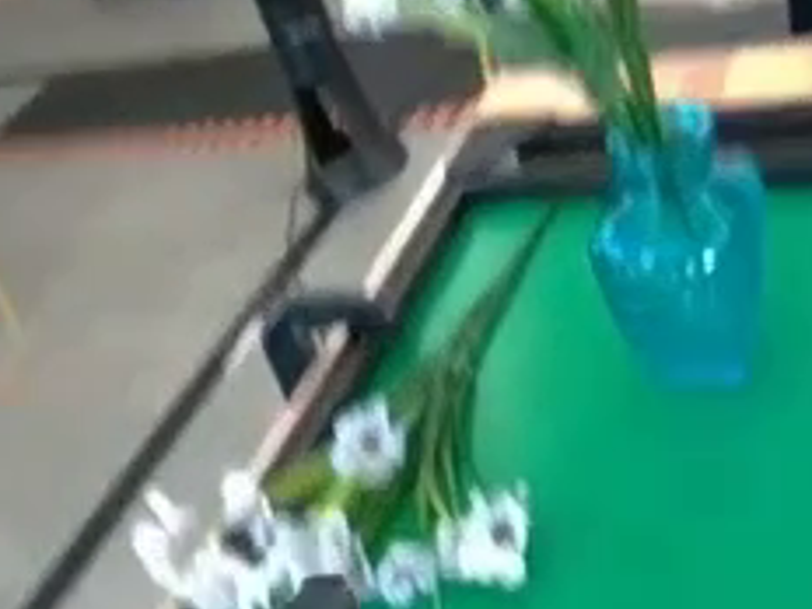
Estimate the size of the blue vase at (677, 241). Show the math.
Physical size ≈ 12.9 cm
Edges: (672, 386), (683, 103)
Size in pixels = √((683 − 672)² + (386 − 103)²) = 283 px
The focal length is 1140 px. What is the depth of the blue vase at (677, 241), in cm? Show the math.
Distance = focal length × physical size / size in pixels = 1140 × 12.9 / 283 = 52.0 cm
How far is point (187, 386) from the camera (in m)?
2.151
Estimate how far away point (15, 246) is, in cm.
276.8
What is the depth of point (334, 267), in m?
2.321
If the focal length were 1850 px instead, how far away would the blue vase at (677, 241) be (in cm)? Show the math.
Distance = focal length × physical size / size in pixels = 1850 × 12.9 / 283 = 84.3 cm
